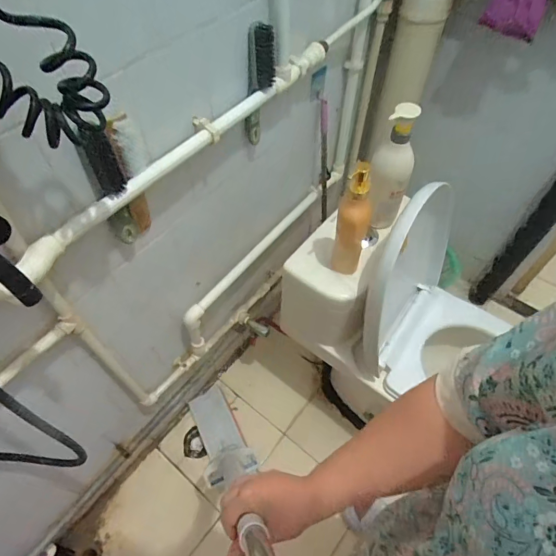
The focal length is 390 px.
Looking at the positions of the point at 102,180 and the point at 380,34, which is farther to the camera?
the point at 380,34

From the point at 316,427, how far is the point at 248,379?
0.923 feet

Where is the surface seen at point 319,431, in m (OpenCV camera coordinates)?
(0.134, 0.509, 1.271)

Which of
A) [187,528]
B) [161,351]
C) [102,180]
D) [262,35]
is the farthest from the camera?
[187,528]

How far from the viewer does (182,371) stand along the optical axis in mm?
1053

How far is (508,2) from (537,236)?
63.1 centimetres

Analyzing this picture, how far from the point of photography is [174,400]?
3.646ft

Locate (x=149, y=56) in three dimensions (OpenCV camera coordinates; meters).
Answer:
(-0.247, -0.423, 0.739)

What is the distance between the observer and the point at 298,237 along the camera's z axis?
126.9 cm

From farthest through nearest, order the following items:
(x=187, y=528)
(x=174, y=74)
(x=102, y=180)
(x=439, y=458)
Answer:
(x=187, y=528), (x=174, y=74), (x=102, y=180), (x=439, y=458)

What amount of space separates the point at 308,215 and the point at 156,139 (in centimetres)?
52.9

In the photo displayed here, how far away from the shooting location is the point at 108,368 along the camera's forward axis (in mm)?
806

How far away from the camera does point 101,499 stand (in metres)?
1.092

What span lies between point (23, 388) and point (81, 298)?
0.186 meters

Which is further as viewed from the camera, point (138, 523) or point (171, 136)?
point (138, 523)

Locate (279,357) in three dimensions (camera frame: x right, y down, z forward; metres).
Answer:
(0.004, 0.290, 1.398)

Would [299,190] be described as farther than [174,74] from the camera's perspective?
Yes

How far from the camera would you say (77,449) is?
63.0 cm

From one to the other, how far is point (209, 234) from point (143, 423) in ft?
1.885

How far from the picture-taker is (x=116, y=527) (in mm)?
1069

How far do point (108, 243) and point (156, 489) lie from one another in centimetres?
82.7

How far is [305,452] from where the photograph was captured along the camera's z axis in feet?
4.094

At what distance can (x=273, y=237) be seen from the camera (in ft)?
3.818
